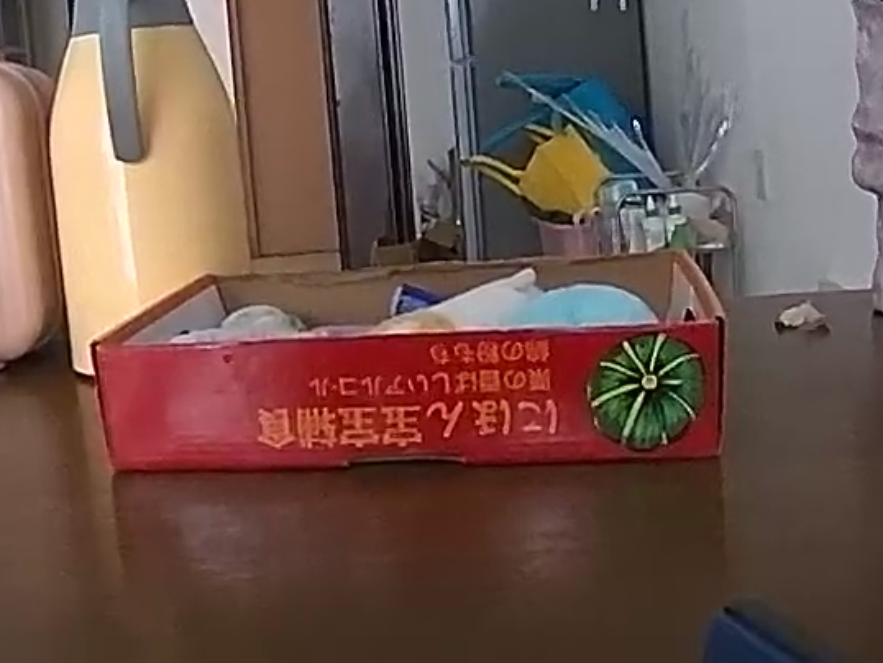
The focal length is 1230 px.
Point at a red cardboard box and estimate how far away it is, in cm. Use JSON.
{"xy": [621, 394], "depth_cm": 59.4}
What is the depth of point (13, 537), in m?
0.571
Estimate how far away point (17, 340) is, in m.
0.923
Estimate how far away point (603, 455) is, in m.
0.603
